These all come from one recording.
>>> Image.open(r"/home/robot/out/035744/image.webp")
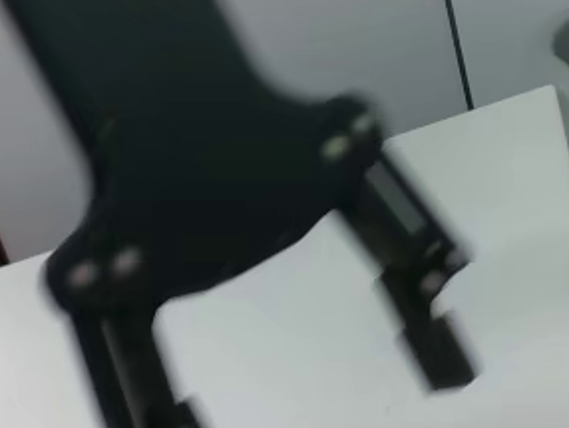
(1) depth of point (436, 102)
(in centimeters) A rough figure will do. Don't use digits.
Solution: ninety-seven centimetres
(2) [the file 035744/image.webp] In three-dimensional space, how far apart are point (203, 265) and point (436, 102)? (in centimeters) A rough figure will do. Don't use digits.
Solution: sixty-five centimetres
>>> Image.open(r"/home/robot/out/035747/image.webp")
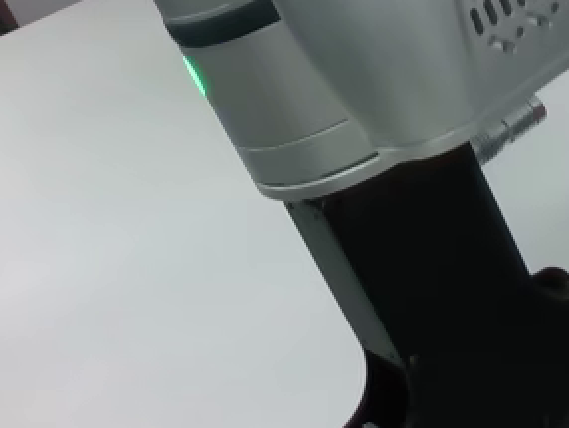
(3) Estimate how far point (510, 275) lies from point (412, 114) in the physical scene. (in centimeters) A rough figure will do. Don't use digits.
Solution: seven centimetres
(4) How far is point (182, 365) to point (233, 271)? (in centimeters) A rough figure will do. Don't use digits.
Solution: five centimetres
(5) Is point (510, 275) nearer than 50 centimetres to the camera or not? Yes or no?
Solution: yes
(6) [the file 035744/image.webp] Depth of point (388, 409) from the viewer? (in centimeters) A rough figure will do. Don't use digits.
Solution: fifty-seven centimetres
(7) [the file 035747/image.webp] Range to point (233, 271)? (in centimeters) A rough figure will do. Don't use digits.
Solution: fifty-two centimetres
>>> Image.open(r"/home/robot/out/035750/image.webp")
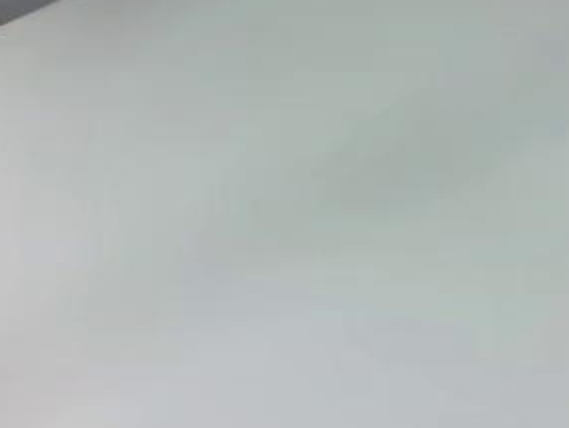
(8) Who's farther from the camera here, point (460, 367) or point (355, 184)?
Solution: point (355, 184)
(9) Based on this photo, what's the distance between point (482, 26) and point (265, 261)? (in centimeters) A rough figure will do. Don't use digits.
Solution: seventeen centimetres
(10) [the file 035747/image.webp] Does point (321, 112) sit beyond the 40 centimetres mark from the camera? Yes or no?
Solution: no
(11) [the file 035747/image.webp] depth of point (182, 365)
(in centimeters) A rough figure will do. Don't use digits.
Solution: forty-nine centimetres
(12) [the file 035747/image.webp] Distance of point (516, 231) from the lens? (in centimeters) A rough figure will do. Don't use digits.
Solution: forty-eight centimetres
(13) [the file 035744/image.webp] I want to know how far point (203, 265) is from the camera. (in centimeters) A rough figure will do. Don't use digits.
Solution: thirty-five centimetres
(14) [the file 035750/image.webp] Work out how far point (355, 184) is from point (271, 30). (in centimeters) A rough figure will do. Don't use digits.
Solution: sixteen centimetres
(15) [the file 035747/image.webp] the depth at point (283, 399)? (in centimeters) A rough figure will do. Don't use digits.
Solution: forty-six centimetres
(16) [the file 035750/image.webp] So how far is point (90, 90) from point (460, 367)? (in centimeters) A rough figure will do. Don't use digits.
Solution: thirty-three centimetres
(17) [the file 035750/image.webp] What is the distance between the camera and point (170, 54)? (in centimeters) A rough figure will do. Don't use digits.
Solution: sixty-eight centimetres
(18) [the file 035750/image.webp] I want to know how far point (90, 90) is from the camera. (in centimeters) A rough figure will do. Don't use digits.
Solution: sixty-eight centimetres
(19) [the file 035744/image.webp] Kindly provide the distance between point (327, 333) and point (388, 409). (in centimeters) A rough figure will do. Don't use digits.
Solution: eight centimetres
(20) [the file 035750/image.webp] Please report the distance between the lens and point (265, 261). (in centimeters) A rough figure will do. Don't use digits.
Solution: fifty-two centimetres
